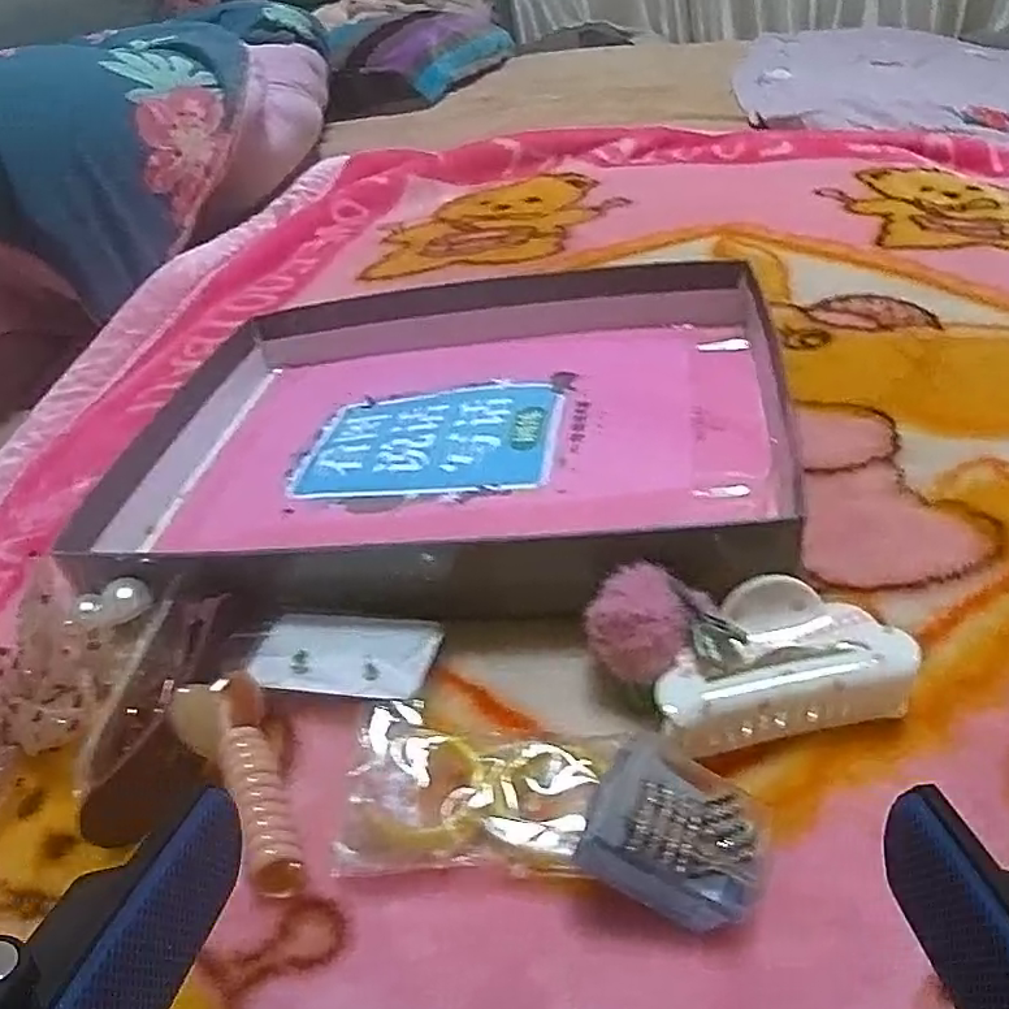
the pink pompom located at (637,623) distance to camera: 22.9 cm
the pink pompom located at (637,623) width (real): 3.2 cm
